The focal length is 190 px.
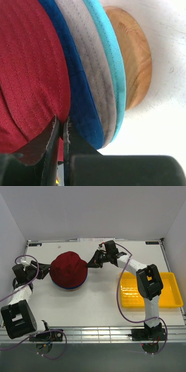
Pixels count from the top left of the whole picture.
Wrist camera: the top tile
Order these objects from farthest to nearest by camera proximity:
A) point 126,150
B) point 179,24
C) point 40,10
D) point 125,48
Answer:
1. point 126,150
2. point 125,48
3. point 179,24
4. point 40,10

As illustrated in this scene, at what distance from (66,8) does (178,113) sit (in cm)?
16.9

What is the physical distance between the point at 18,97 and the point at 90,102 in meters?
0.06

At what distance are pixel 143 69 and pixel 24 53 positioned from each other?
13.9 centimetres

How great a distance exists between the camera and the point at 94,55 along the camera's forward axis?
13.3cm

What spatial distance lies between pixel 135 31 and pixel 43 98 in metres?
0.14

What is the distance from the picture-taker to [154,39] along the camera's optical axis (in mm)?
219

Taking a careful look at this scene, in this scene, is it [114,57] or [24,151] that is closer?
[24,151]

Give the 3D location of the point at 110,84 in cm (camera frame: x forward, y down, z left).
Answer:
(13.8, -0.6, -1.2)

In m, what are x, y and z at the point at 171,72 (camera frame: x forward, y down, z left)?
(0.214, -0.022, -0.084)

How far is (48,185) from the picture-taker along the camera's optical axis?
6.1cm

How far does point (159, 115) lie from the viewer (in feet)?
0.81

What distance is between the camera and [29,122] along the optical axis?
148 mm

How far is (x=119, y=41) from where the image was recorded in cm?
23.1

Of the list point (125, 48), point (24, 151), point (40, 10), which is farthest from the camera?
point (125, 48)

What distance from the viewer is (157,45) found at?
218 millimetres

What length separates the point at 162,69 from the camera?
8.75 inches

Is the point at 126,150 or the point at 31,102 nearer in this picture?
the point at 31,102

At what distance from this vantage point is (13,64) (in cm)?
14.3

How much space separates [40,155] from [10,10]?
12.0 centimetres

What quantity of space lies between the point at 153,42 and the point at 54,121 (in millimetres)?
154

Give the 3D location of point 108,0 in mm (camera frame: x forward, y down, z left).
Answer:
(259, -124, -20)

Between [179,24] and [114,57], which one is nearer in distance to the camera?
[114,57]
